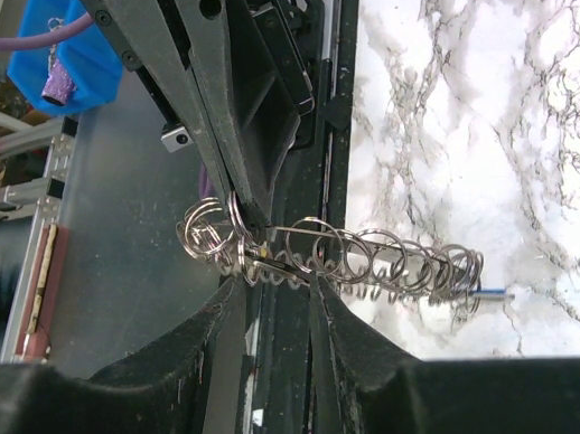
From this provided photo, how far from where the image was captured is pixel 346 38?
52.0cm

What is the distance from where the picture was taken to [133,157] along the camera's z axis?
2.206 ft

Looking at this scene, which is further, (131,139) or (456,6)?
(131,139)

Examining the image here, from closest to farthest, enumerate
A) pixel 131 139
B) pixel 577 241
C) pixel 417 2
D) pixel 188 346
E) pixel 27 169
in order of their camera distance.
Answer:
pixel 188 346 < pixel 577 241 < pixel 417 2 < pixel 131 139 < pixel 27 169

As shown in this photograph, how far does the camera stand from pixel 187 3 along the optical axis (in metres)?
0.160

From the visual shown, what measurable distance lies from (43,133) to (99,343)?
1.413 feet

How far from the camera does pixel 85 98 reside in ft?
2.322

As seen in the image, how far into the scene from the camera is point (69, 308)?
65.7 cm

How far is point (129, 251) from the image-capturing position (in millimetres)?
619

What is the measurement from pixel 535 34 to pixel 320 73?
0.223 meters

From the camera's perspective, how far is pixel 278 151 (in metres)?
0.187

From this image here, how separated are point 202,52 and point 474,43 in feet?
1.159

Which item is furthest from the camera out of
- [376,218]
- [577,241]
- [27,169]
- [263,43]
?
[27,169]

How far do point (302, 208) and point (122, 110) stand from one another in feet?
1.360

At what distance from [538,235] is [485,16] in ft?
0.731

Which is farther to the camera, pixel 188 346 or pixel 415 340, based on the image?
pixel 415 340

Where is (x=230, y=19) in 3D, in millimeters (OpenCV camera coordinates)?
(-24, -80, 180)

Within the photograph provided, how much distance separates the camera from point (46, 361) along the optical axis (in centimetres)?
64.6

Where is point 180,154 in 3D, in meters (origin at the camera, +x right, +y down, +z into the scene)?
(-0.151, -0.086, 0.613)

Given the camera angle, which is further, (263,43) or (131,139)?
(131,139)

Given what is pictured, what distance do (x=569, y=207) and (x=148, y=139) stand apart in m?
0.551

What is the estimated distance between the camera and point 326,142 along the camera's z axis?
0.493 m

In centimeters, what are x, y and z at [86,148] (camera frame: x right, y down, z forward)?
(-34.8, -11.8, 75.5)
